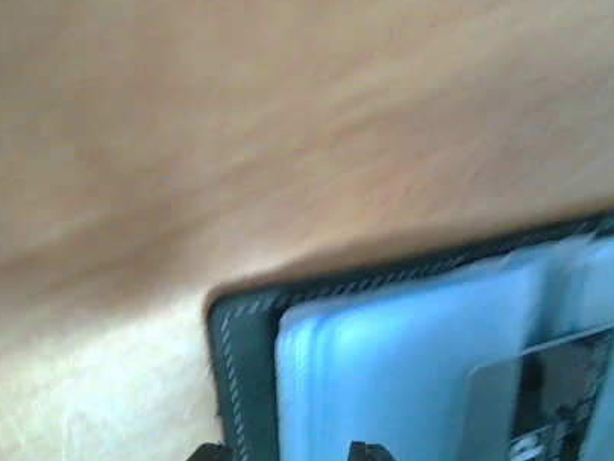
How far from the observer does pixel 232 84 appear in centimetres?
10.6

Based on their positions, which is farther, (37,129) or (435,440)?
(435,440)

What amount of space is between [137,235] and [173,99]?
0.083 ft

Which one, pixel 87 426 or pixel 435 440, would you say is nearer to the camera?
pixel 87 426

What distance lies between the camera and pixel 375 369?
12.6 cm

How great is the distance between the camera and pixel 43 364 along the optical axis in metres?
0.107

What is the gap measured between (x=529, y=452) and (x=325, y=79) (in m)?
0.115

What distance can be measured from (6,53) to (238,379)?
73mm

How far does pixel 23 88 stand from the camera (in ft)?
0.304

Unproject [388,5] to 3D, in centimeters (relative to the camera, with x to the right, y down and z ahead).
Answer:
(1.5, -4.2, 11.4)

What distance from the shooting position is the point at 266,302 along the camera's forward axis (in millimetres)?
119

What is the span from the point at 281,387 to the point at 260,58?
0.212 feet

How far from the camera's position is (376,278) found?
12.8 centimetres

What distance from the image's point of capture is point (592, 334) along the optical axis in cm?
15.6

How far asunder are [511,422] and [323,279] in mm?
68

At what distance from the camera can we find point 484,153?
0.441 ft

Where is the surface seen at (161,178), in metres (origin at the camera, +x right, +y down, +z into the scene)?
(-0.026, -0.009, 0.106)

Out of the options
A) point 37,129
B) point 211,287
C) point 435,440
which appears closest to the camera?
point 37,129

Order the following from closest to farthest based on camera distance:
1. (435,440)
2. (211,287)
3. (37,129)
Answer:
(37,129) < (211,287) < (435,440)

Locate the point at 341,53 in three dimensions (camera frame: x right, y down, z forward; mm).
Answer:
(6, -33, 113)

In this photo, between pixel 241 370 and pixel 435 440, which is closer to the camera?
pixel 241 370

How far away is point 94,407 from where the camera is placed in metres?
0.114

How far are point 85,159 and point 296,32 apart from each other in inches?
1.70
